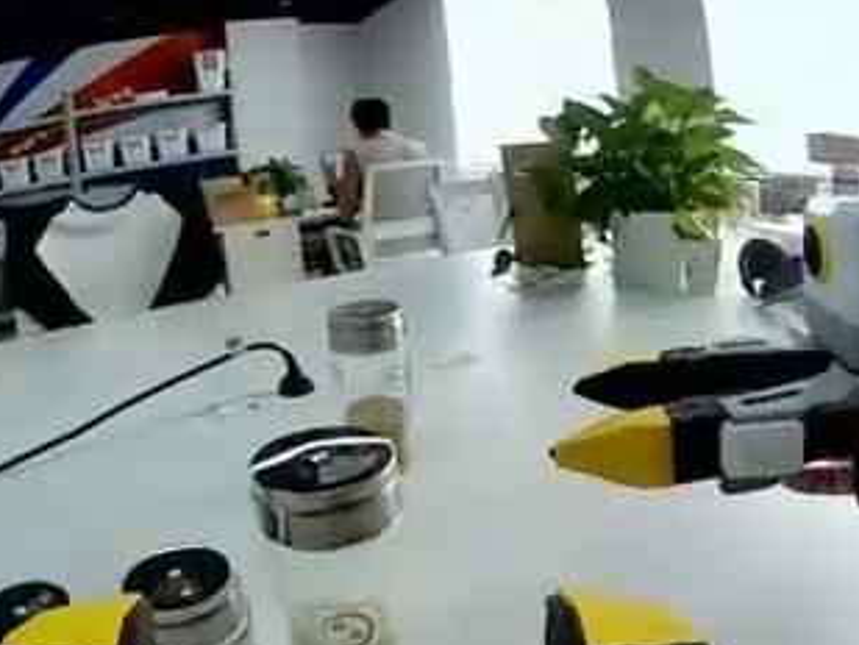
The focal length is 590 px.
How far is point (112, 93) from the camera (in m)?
4.59
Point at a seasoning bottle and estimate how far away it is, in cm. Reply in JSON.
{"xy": [332, 574], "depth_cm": 20.0}
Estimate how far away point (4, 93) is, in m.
4.24
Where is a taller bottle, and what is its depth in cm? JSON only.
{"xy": [368, 371], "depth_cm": 41.0}
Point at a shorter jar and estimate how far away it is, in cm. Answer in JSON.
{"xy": [195, 643], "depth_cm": 18.6}
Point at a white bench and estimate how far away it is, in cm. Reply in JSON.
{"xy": [782, 601], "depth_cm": 23.3}
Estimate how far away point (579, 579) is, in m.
0.29
